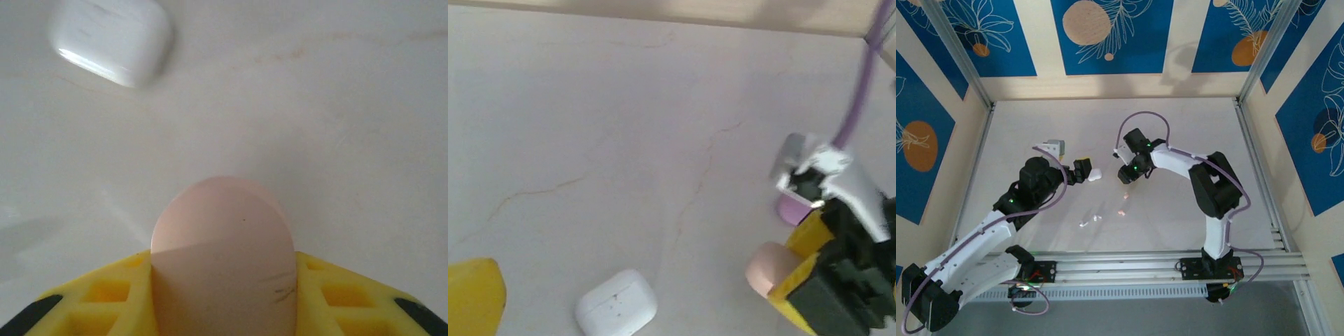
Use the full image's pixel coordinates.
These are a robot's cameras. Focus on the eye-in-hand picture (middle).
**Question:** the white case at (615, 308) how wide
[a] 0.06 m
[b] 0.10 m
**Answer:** [a]

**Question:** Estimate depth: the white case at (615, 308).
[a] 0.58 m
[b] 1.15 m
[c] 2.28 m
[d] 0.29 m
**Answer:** [d]

